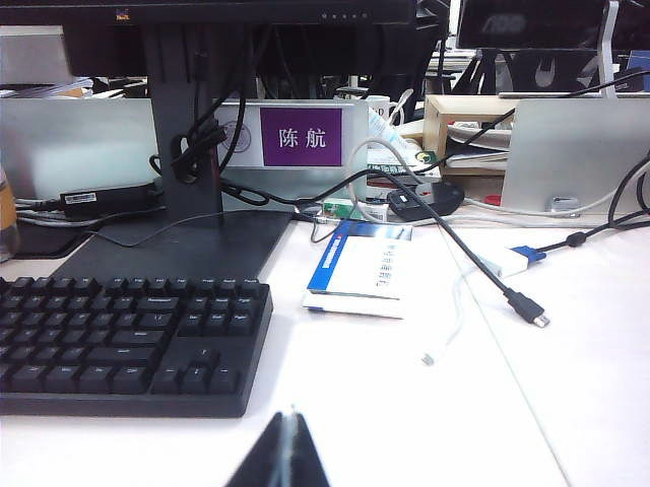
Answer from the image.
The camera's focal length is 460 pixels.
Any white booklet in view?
Yes
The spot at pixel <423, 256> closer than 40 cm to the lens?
No
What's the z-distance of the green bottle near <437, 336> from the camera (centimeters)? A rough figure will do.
This image doesn't seem to have a green bottle in it.
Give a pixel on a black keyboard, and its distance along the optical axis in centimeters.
<123, 345>, 34 cm
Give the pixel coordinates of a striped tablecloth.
The camera can't see the striped tablecloth from here.
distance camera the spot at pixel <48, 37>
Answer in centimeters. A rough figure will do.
76 cm
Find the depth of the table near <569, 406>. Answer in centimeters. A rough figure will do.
33 cm
